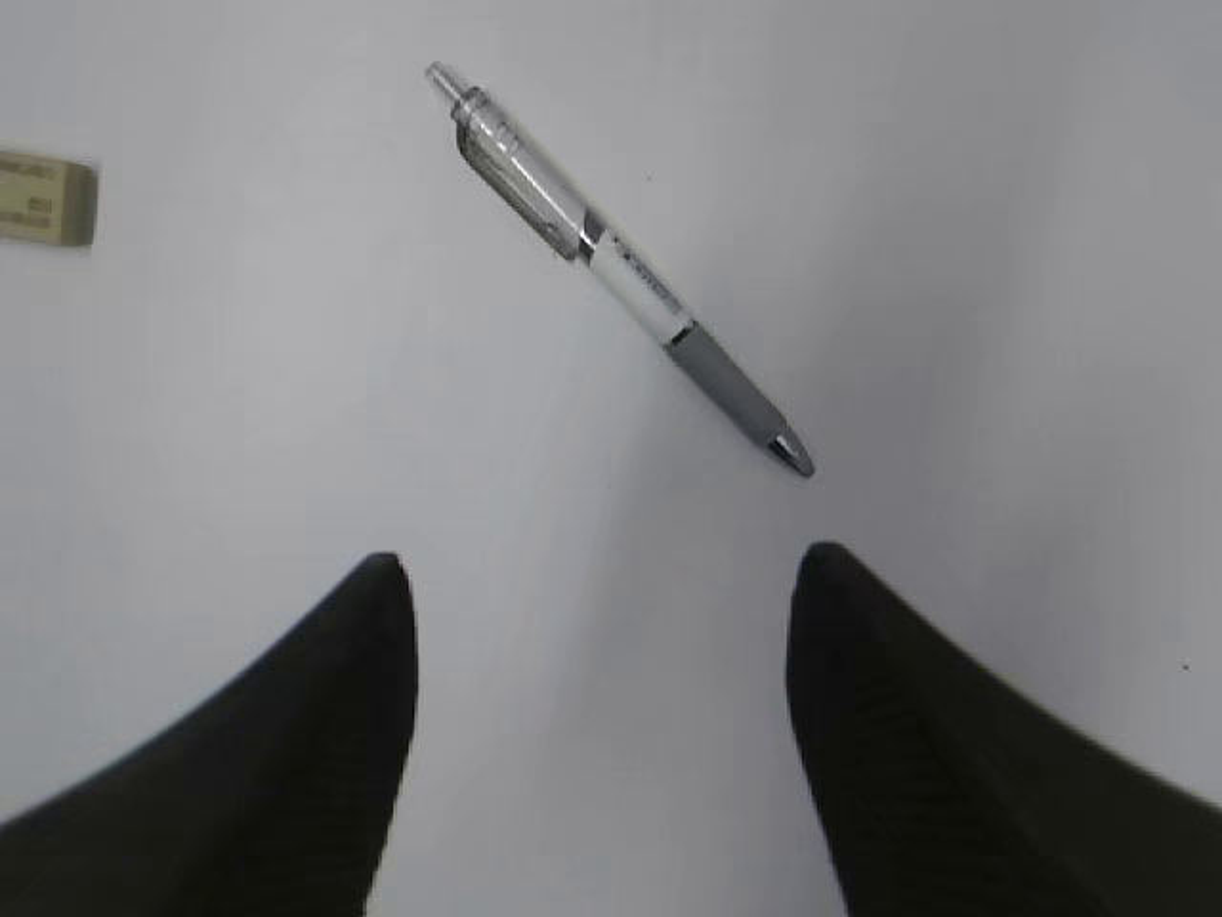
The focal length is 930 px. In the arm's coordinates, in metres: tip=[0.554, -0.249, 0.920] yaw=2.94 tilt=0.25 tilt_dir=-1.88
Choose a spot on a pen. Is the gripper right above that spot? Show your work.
Pen: pixel (623, 270)
Going straight down, the gripper lands at: (580, 426)
Offset right in the picture ≈ 0.012 m
Offset up in the picture ≈ 0.043 m
Picture right, in the arm's axes = (cos(yaw), sin(yaw)) = (cos(2.94), sin(2.94)) = (-0.980, 0.200)
Picture up, in the arm's axes = (-sin(yaw), cos(yaw)) = (-0.200, -0.980)
Move = offset right × picture right + offset up × picture up = 0.012 × (-0.980, 0.200) + 0.043 × (-0.200, -0.980) = (-0.020, -0.040) m
Goal = tip + move = (0.554, -0.249) + (-0.020, -0.040) = (0.534, -0.289) m
Distance to move = √((-0.020)² + (-0.040)²) = 0.045 m
Lined up (within 0.02 m)? 0.045 ≥ 0.02, so no
